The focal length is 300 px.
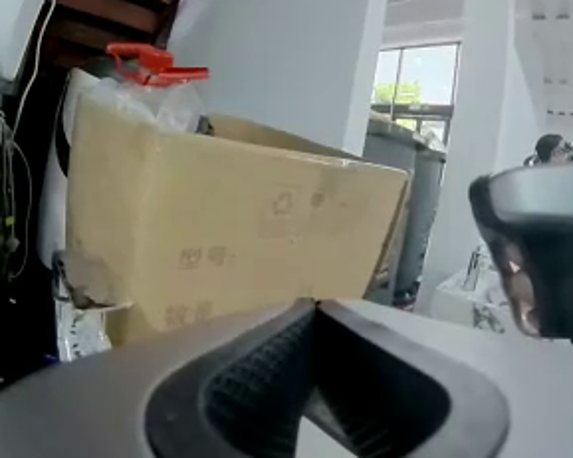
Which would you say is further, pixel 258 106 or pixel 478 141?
pixel 478 141

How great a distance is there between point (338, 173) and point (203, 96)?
124.4 centimetres

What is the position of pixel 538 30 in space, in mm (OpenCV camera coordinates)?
(2678, -1971, 2050)

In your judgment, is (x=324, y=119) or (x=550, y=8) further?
(x=550, y=8)

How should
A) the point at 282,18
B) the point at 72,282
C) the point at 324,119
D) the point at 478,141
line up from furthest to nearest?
the point at 478,141
the point at 282,18
the point at 324,119
the point at 72,282

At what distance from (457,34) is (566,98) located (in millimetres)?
2476

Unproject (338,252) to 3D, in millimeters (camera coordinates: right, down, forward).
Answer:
(87, 42, 511)

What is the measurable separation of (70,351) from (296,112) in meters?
0.858

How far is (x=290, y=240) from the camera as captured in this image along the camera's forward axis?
414mm

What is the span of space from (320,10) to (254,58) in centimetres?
35.8

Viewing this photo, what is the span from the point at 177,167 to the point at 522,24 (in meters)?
3.672

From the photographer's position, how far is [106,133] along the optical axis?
0.319 metres

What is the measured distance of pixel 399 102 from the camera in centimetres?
381.6

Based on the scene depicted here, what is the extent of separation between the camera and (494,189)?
116 millimetres

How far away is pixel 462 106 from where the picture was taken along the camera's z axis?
1244mm

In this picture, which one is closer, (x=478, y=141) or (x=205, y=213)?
(x=205, y=213)

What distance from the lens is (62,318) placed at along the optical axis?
0.225m

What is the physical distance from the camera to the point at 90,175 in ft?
1.208

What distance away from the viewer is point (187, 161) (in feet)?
0.926

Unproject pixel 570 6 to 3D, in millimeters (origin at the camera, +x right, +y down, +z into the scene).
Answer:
(2533, -1834, 1479)

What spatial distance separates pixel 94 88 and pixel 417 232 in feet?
5.732

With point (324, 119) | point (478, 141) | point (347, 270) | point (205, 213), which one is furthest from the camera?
point (478, 141)

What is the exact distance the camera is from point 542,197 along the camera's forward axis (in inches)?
4.06
